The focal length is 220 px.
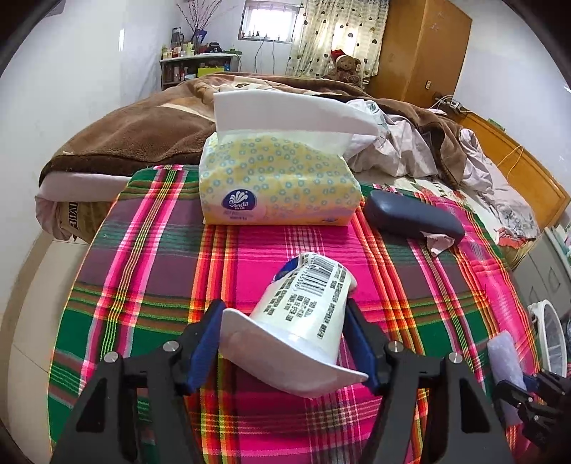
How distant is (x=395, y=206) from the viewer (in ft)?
0.67

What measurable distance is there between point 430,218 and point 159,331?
27.4 cm

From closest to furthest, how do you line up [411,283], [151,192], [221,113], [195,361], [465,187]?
1. [195,361]
2. [221,113]
3. [411,283]
4. [151,192]
5. [465,187]

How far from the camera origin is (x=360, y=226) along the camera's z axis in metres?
0.21

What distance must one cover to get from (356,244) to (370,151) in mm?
379

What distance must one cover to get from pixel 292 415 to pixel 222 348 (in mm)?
56

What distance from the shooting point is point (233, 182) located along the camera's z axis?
5.92 inches

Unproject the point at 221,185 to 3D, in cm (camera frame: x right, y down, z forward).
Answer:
(-4.3, -4.4, 14.8)

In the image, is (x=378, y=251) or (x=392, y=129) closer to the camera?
(x=378, y=251)

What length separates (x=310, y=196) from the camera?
6.56 inches

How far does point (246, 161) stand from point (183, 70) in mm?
2218

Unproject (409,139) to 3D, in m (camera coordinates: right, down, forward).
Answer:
(0.412, -0.347, 0.562)

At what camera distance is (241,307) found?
0.14 meters

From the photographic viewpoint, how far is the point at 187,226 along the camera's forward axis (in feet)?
0.58

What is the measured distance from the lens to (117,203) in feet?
0.59

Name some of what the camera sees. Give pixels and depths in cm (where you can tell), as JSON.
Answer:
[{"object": "sleeve", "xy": [505, 361]}, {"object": "white yogurt cup", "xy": [307, 303], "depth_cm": 9.2}, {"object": "unmade bed", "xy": [143, 136], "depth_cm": 28.9}, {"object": "dark glasses case", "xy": [414, 218]}, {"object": "yellow tissue pack", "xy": [278, 178], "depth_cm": 15.9}, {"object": "crumpled paper scrap", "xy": [439, 243], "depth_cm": 20.6}]

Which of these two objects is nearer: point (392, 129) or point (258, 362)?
point (258, 362)

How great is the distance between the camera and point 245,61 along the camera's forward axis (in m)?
1.66
